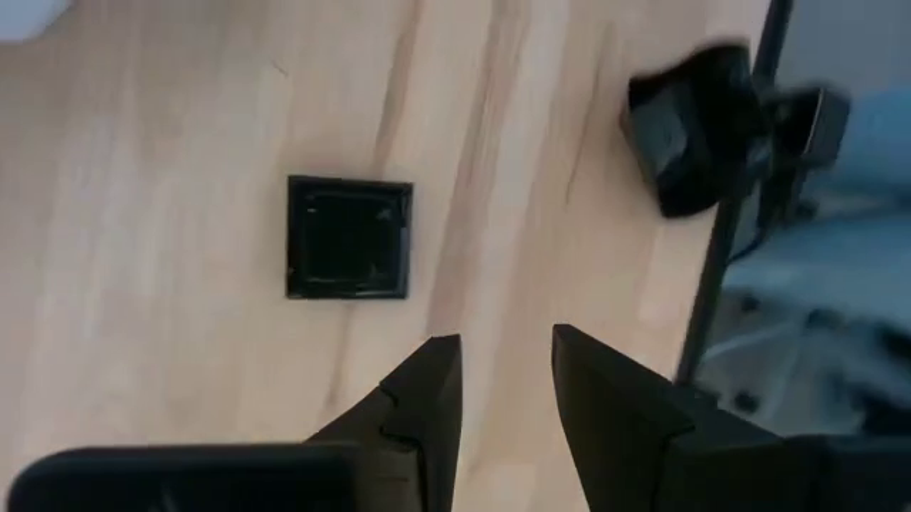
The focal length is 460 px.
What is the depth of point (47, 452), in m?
0.224
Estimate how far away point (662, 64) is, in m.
0.288
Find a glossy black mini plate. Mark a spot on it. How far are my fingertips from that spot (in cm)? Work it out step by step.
Where the fingertips would meet: pixel (501, 341), depth ≈ 11.0 cm
Glossy black mini plate: pixel (349, 215), depth ≈ 24.0 cm
Ahead = object depth - fingertip depth = 24.0 - 11.0 = 13.0 cm
Right of the fingertips ≈ -6.7 cm
Down from the fingertips ≈ -4.3 cm
Total distance = √(ahead² + right² + down²) = √(13.0² + (-6.7)² + (-4.3)²) = 15.2 cm
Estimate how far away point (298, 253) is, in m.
0.233
